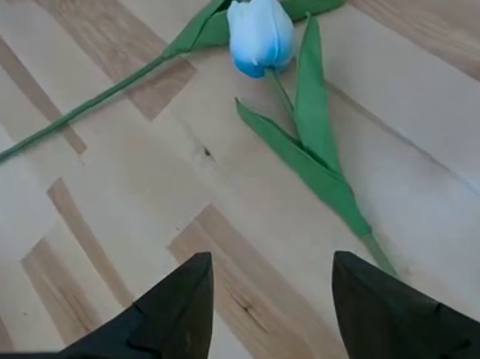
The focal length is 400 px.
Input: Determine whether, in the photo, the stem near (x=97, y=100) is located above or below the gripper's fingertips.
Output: above
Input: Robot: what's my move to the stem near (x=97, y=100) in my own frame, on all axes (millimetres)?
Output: 111 left, 22 up, 198 forward
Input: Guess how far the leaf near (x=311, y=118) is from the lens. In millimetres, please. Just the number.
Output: 205
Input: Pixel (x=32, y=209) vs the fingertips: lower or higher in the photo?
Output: higher
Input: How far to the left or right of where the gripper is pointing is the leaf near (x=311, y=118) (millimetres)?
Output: 27 right
